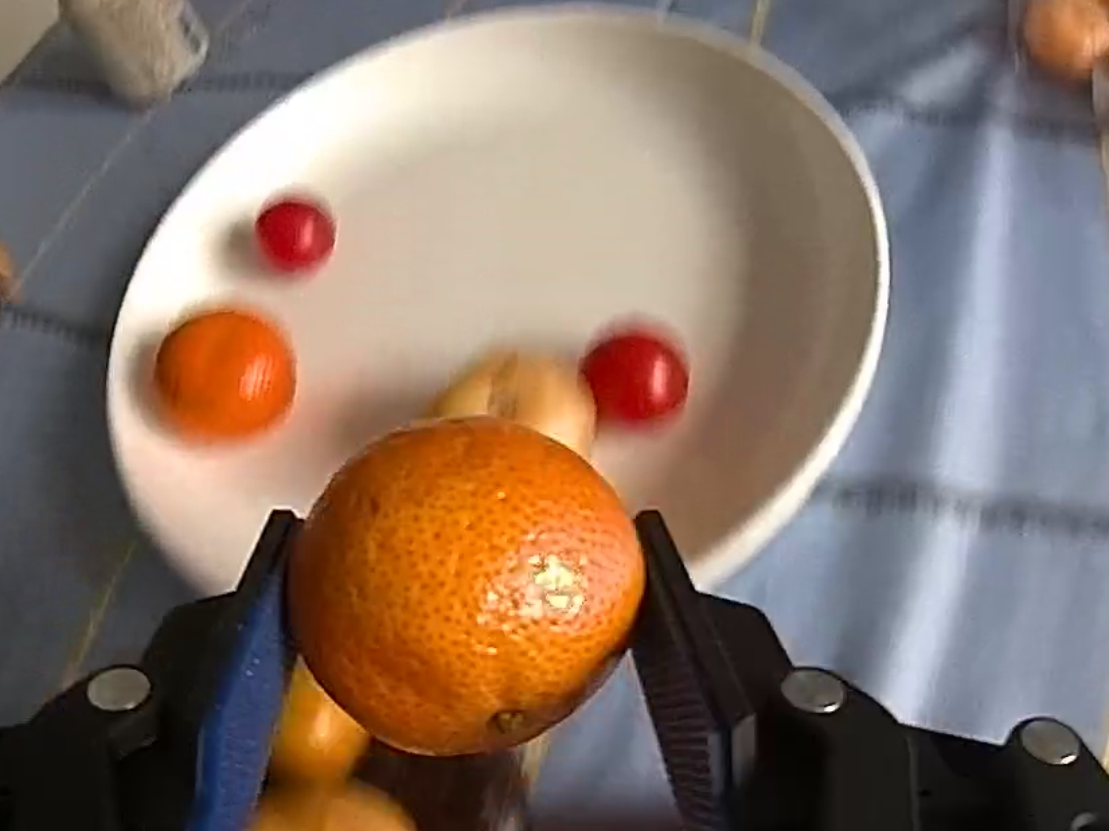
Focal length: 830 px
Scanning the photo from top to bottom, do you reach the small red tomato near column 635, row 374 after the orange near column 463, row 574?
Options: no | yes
no
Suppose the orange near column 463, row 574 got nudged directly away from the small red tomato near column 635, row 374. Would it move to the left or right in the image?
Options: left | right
left
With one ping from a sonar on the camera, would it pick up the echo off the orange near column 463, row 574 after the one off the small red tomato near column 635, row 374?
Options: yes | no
no
